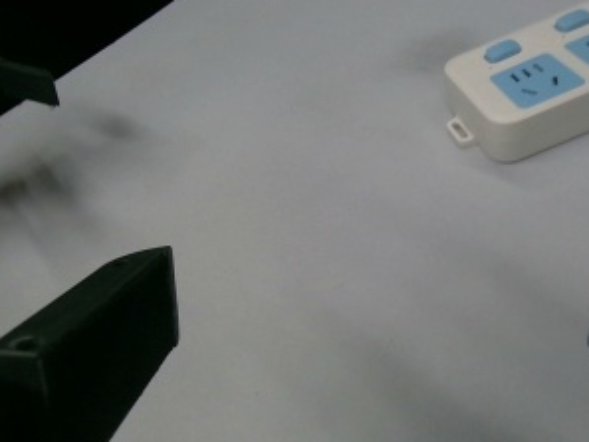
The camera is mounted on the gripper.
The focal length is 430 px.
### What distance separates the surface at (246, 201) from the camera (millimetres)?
275 mm

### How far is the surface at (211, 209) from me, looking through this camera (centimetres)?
28.4 cm

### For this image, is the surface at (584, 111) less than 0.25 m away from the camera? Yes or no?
Yes

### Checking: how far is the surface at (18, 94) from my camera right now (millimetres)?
338 mm

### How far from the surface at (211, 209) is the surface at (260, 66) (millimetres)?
159 mm

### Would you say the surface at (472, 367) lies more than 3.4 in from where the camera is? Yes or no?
Yes

